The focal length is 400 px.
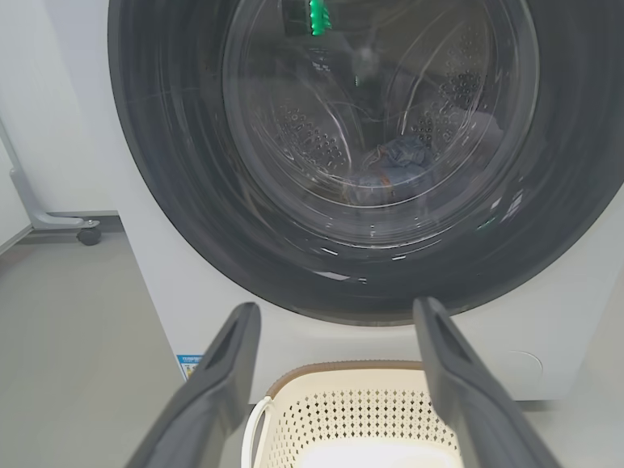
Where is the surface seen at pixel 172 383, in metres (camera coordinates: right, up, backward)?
(-0.240, -0.260, -0.673)

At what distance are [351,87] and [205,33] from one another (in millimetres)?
151

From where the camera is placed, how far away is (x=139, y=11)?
0.352 m

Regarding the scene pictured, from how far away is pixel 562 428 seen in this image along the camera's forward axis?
0.549 metres

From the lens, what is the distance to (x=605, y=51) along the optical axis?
0.324 m

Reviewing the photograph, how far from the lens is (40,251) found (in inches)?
43.99

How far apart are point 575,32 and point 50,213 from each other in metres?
1.240

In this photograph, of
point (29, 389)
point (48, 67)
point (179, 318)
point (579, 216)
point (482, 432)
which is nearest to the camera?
point (482, 432)

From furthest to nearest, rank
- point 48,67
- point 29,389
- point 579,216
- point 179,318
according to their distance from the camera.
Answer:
point 48,67, point 29,389, point 179,318, point 579,216

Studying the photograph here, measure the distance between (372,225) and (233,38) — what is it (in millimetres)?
241

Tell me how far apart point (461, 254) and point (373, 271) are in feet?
0.317

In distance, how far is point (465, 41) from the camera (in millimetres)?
379

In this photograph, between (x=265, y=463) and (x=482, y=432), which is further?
(x=265, y=463)

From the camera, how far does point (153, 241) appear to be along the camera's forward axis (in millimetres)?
480

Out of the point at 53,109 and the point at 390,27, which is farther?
the point at 53,109

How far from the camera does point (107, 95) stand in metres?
0.399

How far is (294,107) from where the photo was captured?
43.6cm

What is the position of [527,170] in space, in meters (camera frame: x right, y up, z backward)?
(0.218, 0.065, -0.392)

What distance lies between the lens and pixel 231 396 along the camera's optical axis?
8.2 cm

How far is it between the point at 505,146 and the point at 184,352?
49.0cm

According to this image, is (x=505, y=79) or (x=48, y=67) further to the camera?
(x=48, y=67)

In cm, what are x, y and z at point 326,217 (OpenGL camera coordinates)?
(1.8, 1.8, -46.9)

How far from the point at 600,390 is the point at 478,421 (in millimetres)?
734
